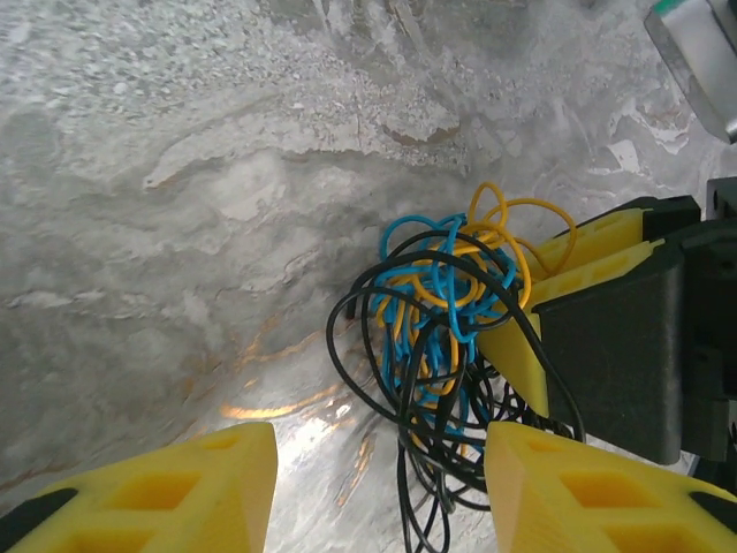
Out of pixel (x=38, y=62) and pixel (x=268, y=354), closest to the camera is pixel (x=38, y=62).
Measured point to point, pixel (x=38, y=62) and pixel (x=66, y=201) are 3.1 cm apart.
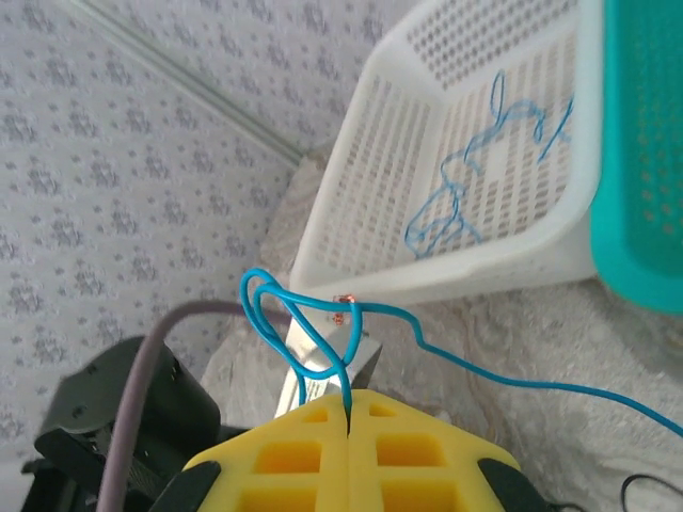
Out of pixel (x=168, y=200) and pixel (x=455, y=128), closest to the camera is pixel (x=455, y=128).
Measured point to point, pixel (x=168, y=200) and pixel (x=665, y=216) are 74.3 cm apart.
